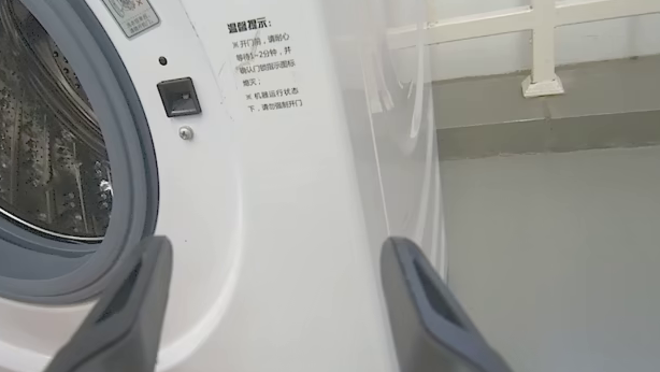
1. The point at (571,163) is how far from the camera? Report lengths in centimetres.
About 94.2 cm
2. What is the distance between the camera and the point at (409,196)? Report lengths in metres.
About 0.423 m
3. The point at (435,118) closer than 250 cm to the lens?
Yes
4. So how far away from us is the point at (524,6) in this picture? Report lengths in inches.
About 37.4 in
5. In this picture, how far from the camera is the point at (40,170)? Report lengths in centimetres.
About 56.6 cm
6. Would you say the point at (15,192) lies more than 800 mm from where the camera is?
No
